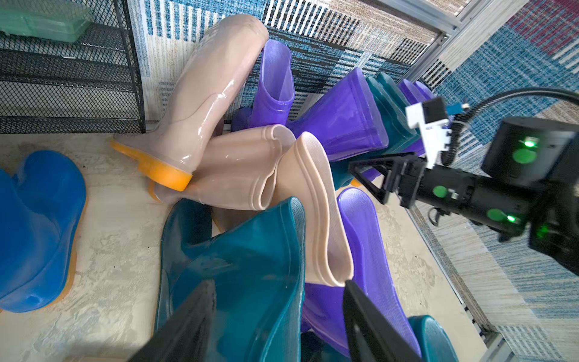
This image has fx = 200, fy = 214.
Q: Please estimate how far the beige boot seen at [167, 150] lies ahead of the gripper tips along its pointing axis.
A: 21.8 centimeters ahead.
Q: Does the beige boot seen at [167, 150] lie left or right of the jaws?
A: That's left.
